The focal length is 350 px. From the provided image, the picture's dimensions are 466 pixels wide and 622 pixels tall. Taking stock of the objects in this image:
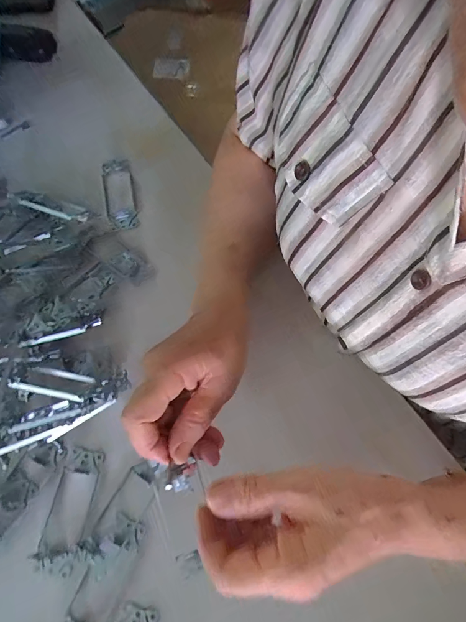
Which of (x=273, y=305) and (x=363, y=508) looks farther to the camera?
(x=273, y=305)

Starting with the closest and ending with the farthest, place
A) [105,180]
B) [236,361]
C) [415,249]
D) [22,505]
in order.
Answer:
[415,249], [236,361], [22,505], [105,180]

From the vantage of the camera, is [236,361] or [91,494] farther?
[91,494]

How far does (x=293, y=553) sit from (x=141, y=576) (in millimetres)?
179

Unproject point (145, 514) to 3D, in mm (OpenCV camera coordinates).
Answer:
(-80, 187, 322)

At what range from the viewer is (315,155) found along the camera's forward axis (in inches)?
9.45

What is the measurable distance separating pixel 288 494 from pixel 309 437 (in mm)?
146

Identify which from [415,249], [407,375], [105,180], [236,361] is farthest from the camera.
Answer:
[105,180]

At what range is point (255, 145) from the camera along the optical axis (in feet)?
1.118

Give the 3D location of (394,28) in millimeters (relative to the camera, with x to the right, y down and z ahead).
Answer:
(85, -149, 184)

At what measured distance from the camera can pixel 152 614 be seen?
0.301m

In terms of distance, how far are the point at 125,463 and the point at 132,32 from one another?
0.751 metres

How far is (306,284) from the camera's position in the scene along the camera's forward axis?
288mm

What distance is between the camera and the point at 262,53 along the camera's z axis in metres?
0.283

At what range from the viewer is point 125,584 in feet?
1.007

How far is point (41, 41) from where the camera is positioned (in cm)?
54.8

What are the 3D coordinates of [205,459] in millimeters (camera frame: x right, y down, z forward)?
(-22, 123, 289)

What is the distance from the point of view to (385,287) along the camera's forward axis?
237 millimetres

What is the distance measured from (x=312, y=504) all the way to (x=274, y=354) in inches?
6.96

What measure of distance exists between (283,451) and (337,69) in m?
0.328

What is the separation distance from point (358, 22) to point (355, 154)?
0.069m

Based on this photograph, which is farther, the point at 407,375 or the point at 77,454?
the point at 77,454

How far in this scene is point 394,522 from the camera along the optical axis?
0.219 m
